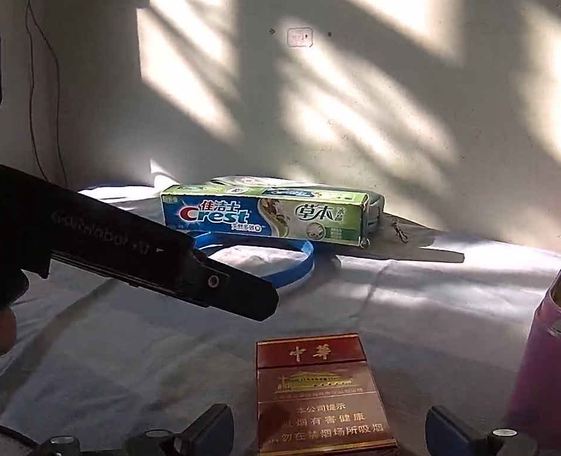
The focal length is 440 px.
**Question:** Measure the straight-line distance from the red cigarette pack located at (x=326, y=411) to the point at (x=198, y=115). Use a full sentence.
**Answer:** Taking depth into account, the red cigarette pack located at (x=326, y=411) and the point at (x=198, y=115) are 52.9 centimeters apart.

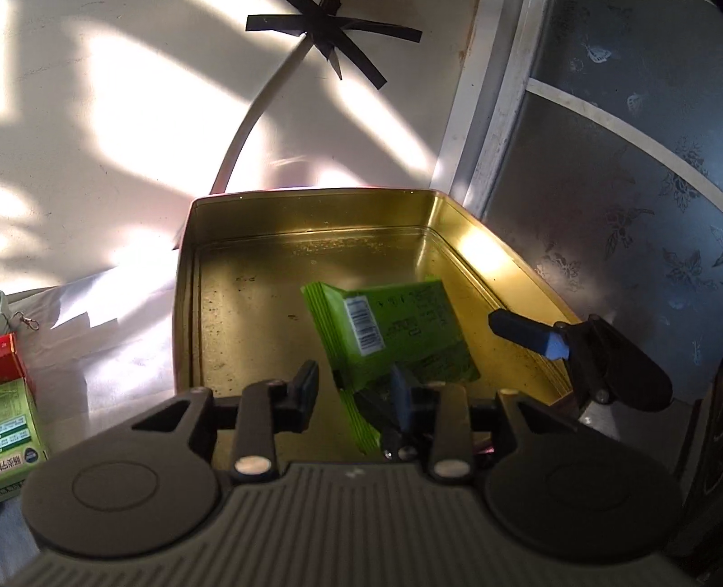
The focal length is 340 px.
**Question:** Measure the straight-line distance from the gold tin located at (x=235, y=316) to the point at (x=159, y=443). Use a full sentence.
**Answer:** Taking depth into account, the gold tin located at (x=235, y=316) and the point at (x=159, y=443) are 23.0 centimeters apart.

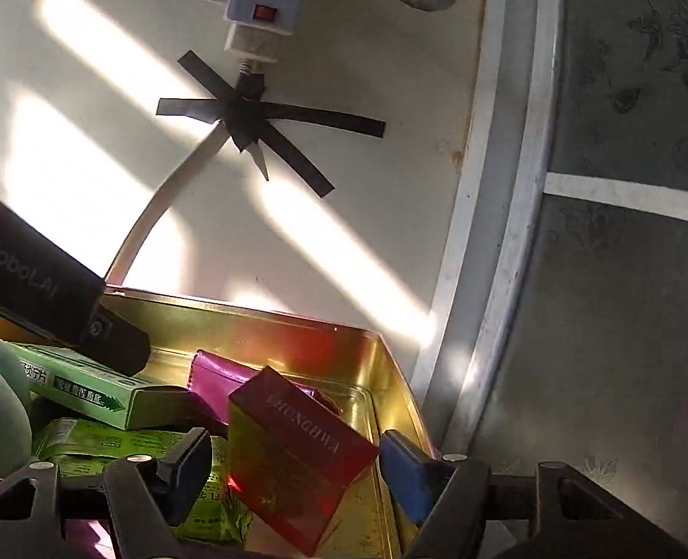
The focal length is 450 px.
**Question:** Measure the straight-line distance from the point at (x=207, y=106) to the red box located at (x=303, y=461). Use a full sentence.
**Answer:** Taking depth into account, the point at (x=207, y=106) and the red box located at (x=303, y=461) are 37.9 centimeters apart.

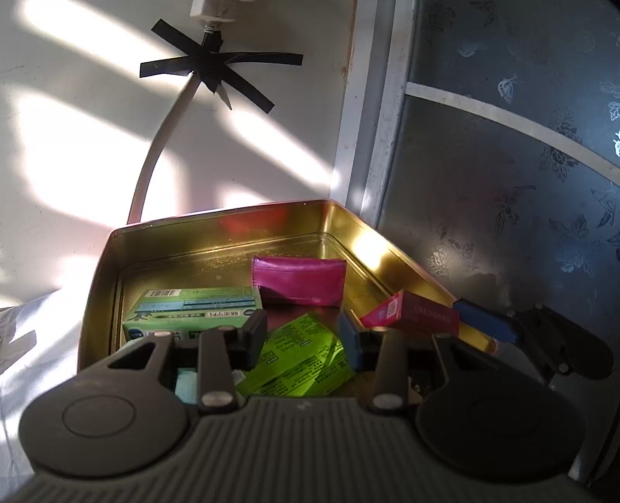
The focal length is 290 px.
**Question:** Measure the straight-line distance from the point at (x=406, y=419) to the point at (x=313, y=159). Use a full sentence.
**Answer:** Taking depth into account, the point at (x=406, y=419) and the point at (x=313, y=159) are 47.1 centimeters apart.

